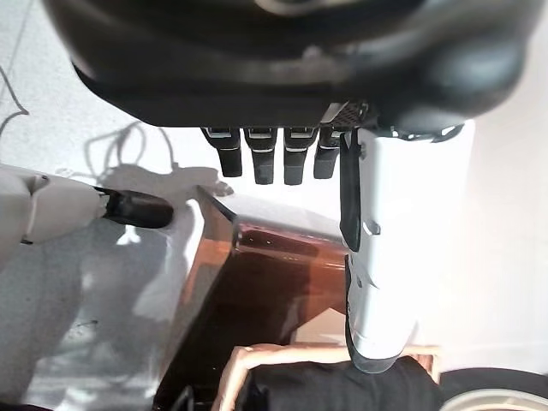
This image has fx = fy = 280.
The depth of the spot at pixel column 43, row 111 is 47.4 centimeters.
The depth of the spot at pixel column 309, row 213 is 68.1 centimeters.
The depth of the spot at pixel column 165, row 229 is 54.8 centimeters.
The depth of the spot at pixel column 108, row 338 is 49.5 centimeters.
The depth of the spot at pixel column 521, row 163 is 106.5 centimeters.
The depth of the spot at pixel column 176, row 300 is 54.7 centimeters.
